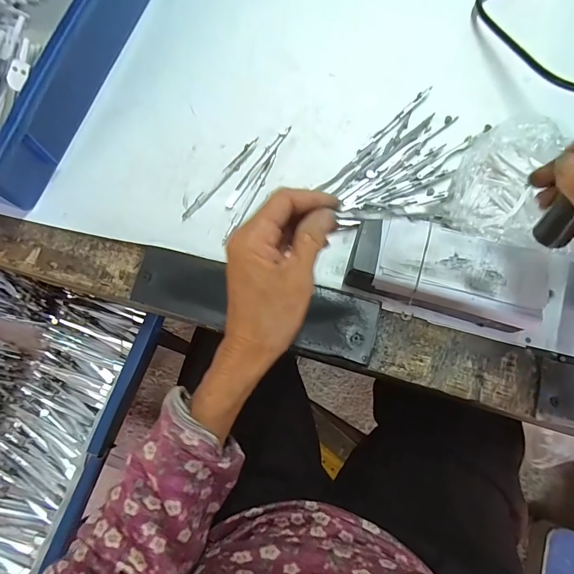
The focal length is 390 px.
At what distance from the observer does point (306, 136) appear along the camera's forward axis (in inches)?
15.80

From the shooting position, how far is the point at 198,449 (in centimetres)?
23.7

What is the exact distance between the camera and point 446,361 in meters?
0.336

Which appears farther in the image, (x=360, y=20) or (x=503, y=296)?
(x=360, y=20)

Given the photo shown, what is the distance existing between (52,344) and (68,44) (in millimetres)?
314

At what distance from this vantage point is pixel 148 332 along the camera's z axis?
452 mm

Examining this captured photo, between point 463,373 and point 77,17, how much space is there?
46.4 cm

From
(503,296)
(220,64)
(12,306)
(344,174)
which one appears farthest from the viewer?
(12,306)

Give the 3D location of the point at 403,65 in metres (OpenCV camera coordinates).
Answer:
(0.129, -0.244, 0.431)

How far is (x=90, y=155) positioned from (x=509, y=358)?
42.8 cm

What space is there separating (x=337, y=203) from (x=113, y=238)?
22.7 centimetres

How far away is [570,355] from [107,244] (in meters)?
0.429

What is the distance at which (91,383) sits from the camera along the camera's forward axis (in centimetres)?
46.4

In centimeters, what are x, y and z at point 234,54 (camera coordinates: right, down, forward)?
(-5.8, -25.5, 42.9)

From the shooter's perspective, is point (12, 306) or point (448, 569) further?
point (12, 306)

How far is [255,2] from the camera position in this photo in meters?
0.453

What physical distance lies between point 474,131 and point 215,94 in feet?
0.884

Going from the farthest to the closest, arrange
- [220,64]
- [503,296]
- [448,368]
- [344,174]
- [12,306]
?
[12,306] > [220,64] > [344,174] > [448,368] > [503,296]

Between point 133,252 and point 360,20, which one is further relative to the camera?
point 360,20

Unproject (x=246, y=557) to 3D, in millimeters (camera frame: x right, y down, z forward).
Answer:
(-30, 201, 291)

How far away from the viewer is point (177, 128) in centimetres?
39.9

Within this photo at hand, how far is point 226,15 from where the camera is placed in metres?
0.441

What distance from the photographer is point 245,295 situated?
231 millimetres
